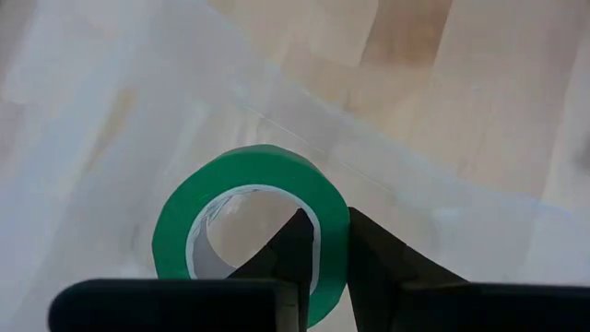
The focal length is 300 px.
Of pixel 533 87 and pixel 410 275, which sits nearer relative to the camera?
pixel 410 275

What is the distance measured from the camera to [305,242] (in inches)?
3.02

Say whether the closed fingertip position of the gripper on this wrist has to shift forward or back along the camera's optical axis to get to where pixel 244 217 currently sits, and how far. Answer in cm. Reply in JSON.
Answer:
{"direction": "forward", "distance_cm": 7.4}

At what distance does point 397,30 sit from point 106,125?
201mm

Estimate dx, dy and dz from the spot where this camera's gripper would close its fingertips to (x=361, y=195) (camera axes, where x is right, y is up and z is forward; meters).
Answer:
(0.030, 0.002, 0.079)

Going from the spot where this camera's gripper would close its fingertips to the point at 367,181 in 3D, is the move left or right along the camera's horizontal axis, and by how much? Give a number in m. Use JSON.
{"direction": "right", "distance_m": 0.034}

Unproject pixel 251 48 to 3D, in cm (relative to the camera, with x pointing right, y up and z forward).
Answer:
(-3.1, 8.0, 19.6)

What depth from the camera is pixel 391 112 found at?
0.195 metres

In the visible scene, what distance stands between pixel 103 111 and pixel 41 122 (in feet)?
0.127

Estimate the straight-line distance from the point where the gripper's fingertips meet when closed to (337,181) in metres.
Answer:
0.081

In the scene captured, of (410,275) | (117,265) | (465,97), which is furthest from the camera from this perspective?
(465,97)

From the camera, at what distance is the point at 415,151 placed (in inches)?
7.59

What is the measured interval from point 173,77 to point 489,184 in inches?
8.50

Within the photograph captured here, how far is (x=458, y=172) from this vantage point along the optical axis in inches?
7.57

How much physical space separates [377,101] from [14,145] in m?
0.230

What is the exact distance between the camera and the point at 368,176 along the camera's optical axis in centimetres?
19.0

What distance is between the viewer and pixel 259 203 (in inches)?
7.29

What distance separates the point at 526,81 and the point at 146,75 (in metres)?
0.254

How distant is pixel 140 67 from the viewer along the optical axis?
0.629 feet

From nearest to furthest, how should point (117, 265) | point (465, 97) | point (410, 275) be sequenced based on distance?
point (410, 275) → point (117, 265) → point (465, 97)

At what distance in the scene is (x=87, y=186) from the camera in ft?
0.597

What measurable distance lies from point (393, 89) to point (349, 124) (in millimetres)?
38

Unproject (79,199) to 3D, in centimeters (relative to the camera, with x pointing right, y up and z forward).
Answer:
(-13.3, -1.9, 18.1)

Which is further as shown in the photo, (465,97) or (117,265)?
(465,97)

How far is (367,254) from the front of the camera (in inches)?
2.92

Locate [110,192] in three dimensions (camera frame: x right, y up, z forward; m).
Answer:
(-0.115, -0.014, 0.182)

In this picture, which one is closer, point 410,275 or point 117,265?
point 410,275
